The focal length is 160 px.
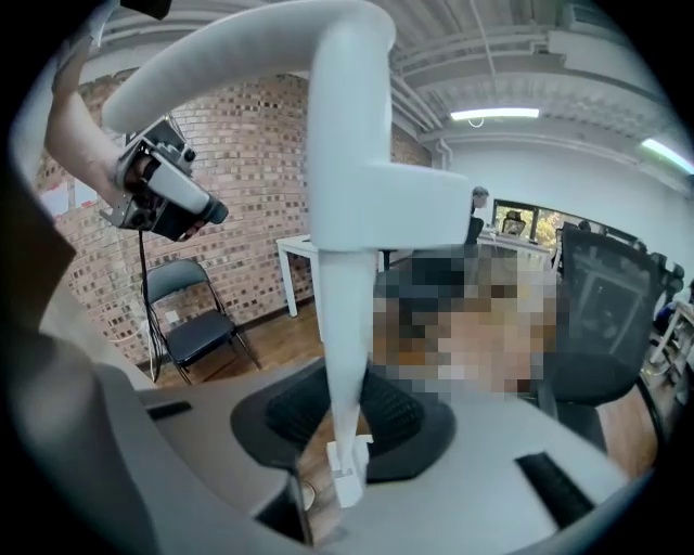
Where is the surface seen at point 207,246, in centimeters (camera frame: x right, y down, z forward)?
(-103.9, -22.0, 99.6)

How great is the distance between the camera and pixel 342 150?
1.98 inches

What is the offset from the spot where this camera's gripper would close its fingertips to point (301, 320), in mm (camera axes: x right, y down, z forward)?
(-425, 379, 1419)

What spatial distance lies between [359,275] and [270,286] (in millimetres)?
1552

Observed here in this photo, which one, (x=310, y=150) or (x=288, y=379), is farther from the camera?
(x=288, y=379)

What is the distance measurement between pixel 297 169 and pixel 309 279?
1090 millimetres

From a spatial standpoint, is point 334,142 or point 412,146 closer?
point 334,142

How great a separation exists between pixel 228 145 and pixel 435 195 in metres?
1.549

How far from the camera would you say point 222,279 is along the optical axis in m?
1.131

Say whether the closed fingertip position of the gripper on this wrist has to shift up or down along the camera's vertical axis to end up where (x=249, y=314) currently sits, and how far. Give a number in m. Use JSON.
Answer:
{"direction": "down", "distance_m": 0.307}

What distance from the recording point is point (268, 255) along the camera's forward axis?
135.3cm

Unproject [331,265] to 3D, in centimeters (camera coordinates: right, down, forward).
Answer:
(-0.6, -0.4, 6.5)

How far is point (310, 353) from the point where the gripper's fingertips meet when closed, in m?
1.188

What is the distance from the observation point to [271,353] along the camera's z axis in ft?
3.706

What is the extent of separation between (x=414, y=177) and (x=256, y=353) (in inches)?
57.05

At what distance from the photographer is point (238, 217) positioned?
1096 millimetres

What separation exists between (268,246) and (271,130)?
101.4 centimetres

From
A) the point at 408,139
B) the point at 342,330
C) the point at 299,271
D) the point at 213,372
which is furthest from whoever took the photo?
the point at 408,139

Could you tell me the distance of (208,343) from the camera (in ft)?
2.202

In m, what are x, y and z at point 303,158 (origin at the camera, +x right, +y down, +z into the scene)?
(-0.404, -1.092, 1.302)

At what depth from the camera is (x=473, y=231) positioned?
0.984 metres

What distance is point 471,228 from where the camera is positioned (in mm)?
1005

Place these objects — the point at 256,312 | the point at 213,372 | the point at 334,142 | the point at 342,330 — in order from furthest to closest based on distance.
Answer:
the point at 256,312 → the point at 213,372 → the point at 342,330 → the point at 334,142

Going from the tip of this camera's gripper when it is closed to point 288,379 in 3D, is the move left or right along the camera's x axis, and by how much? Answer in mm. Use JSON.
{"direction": "left", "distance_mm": 24}

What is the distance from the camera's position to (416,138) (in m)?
2.420

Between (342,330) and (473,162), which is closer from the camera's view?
(342,330)

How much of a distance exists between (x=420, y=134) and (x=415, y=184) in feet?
12.390
